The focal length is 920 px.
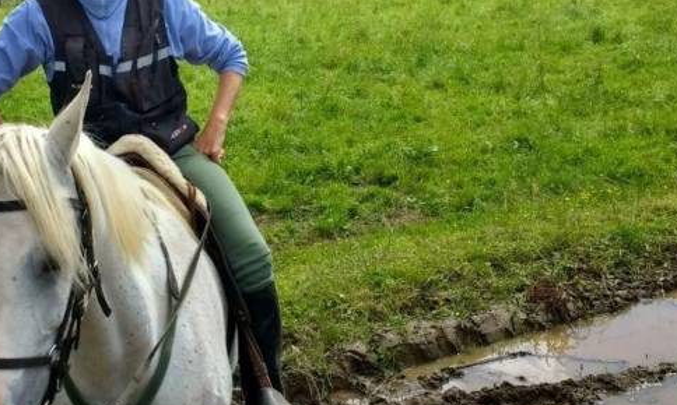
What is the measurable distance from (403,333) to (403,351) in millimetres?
178

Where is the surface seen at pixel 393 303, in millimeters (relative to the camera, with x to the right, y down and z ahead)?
(396, 737, 6733)

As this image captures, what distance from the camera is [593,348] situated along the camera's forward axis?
21.6 feet

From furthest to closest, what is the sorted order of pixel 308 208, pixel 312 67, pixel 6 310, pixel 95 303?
1. pixel 312 67
2. pixel 308 208
3. pixel 95 303
4. pixel 6 310

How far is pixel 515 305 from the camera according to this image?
271 inches

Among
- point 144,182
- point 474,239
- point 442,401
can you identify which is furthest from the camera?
point 474,239

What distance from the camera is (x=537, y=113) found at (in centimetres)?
1230

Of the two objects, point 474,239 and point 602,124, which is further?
point 602,124

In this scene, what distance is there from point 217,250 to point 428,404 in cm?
243

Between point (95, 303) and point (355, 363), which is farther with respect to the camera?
point (355, 363)

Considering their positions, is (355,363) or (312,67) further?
(312,67)

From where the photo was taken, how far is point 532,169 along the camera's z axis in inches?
411

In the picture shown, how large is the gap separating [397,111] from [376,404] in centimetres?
740

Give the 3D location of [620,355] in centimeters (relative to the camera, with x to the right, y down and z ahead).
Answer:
(191, 105, 648)

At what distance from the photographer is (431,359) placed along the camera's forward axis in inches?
249

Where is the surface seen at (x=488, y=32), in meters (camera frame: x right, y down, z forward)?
(2.56, -2.91, 16.29)

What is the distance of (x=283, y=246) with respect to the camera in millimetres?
8771

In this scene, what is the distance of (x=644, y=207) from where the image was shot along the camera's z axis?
8778mm

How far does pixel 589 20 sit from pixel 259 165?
329 inches

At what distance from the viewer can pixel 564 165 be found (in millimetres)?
10516

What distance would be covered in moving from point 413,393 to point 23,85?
9892 millimetres

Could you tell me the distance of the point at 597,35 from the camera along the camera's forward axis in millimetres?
15778

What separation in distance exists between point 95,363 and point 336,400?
3081mm
